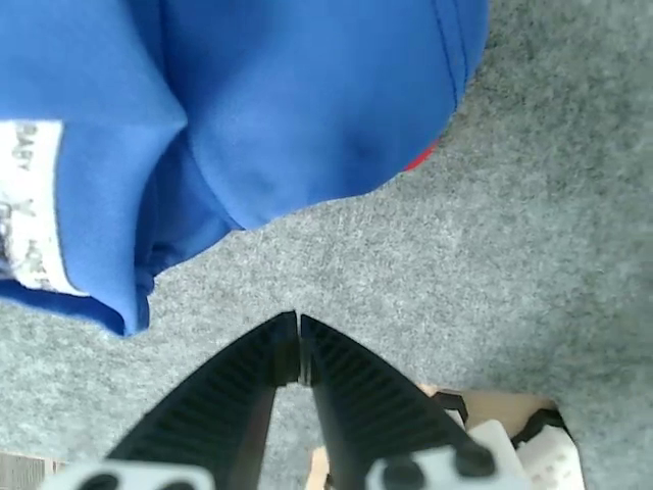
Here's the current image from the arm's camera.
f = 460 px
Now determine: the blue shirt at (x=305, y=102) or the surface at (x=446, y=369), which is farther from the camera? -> the surface at (x=446, y=369)
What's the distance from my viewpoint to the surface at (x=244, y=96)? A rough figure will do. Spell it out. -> one hundred seventeen millimetres
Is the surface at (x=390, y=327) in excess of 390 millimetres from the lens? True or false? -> false
